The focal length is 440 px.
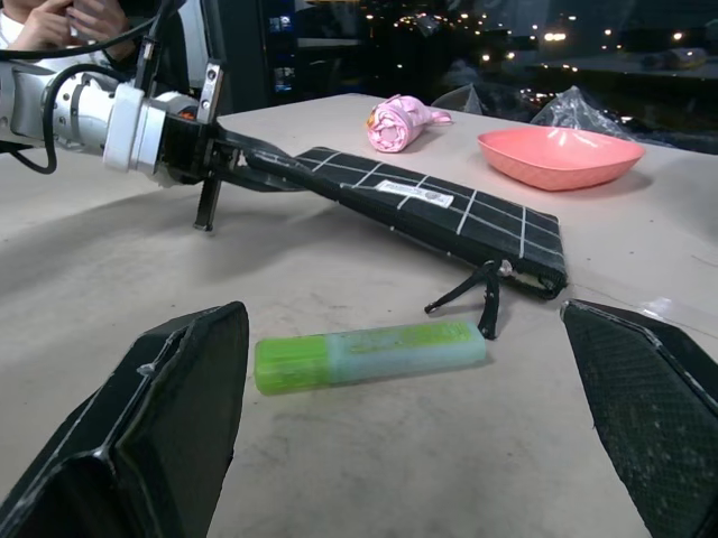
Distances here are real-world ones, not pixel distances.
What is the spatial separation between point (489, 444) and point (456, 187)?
215 mm

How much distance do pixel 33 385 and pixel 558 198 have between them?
43.1 centimetres

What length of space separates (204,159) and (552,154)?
39.8cm

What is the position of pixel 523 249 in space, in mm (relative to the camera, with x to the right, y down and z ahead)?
(108, -14, 281)

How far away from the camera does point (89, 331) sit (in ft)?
0.840

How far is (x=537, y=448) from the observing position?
18.1 cm

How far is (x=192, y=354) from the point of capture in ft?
0.232

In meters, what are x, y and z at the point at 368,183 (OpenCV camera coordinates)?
(0.011, -0.062, 0.315)

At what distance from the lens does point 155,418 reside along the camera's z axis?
0.196 ft

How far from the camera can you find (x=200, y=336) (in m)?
0.075

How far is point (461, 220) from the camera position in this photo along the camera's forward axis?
0.975 feet

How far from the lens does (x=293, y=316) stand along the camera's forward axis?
265mm

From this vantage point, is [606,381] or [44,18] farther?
[44,18]

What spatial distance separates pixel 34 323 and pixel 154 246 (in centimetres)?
10.3

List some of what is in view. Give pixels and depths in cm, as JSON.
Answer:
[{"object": "highlighter", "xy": [370, 352], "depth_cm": 21.5}]

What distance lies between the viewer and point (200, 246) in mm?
341

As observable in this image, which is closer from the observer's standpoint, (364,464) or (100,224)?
(364,464)

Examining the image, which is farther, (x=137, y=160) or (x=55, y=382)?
(x=137, y=160)
